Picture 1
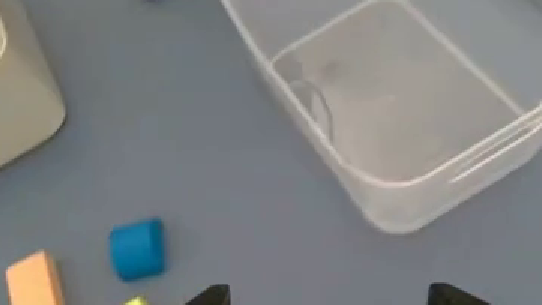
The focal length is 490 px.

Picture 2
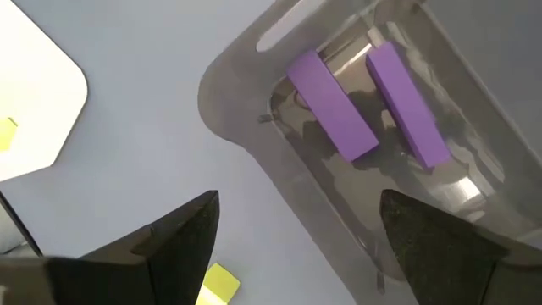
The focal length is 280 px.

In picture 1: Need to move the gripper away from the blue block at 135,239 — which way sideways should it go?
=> Right.
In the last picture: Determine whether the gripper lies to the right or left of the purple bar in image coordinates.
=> Left.
